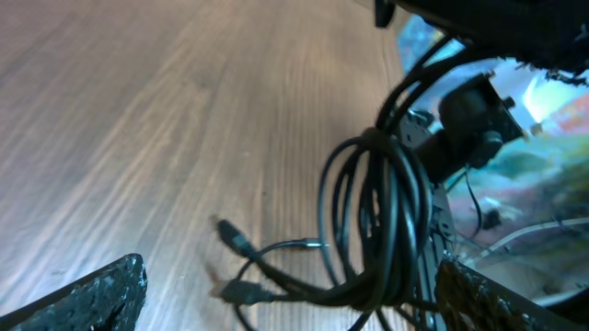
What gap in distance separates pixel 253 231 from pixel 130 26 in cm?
32.8

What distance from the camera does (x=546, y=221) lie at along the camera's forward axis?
1411 mm

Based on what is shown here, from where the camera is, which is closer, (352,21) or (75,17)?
(75,17)

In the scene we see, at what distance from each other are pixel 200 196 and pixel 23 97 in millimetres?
196

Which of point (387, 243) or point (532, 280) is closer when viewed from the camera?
point (387, 243)

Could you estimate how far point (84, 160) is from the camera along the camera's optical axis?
0.922ft

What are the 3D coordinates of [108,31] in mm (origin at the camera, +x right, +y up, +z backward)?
(-240, 172, -380)

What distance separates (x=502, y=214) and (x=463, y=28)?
1698 mm

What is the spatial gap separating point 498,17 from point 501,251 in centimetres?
133.5

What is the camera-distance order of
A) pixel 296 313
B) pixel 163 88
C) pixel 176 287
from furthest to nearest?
1. pixel 163 88
2. pixel 296 313
3. pixel 176 287

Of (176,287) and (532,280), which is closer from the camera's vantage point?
(176,287)

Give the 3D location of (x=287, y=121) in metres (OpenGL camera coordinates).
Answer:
(-0.011, 0.062, -0.425)

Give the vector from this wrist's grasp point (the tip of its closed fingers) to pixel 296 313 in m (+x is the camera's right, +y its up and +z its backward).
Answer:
(0.002, -0.106, -0.188)

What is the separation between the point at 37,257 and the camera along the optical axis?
0.742 feet

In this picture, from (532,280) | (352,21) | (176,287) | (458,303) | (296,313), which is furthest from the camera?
(532,280)

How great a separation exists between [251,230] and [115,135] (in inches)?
6.76

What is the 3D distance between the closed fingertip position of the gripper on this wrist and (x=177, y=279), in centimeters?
20.2

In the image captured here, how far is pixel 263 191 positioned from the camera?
344 millimetres

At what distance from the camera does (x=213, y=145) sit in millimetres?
350

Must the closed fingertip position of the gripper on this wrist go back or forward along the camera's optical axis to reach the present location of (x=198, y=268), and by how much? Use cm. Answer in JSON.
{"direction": "forward", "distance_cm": 17.4}

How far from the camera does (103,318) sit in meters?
0.08

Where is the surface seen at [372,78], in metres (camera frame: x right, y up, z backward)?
(0.153, 0.174, -0.595)

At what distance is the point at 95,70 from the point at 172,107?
94mm

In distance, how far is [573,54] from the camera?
3.16 inches

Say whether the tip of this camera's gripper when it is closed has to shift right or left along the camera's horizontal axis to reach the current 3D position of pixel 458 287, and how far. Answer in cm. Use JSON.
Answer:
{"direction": "right", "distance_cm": 4.7}

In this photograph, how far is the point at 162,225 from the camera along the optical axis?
10.91 inches

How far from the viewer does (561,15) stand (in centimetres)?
7.9
